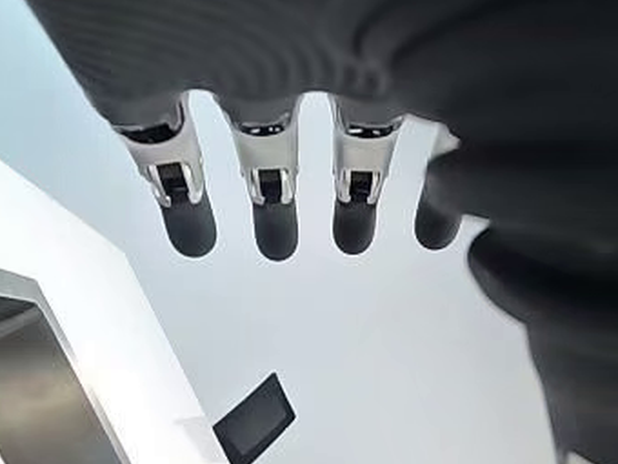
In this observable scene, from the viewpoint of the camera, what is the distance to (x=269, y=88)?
0.293ft

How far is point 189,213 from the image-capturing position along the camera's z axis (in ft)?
0.538

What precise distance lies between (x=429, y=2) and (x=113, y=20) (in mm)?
44

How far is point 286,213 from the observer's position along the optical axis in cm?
21.2

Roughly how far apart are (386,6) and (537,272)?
0.034 metres

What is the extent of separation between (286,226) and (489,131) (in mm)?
157

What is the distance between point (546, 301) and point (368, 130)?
0.360ft

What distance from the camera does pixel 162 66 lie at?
8.8 centimetres

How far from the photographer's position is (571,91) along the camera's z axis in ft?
0.178

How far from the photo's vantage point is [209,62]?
8.5cm

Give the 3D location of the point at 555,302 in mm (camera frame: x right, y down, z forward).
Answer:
(28, 8, 60)

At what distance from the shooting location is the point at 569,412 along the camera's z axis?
64 mm

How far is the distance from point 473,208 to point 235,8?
39 millimetres

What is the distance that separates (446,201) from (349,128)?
0.326ft

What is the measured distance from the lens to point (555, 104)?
2.19 inches

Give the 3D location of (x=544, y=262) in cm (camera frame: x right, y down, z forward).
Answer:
(2.7, 0.4, 6.1)

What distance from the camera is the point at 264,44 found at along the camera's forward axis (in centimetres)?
7.9

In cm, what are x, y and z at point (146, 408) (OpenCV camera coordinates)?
(-21.5, 23.6, 73.4)
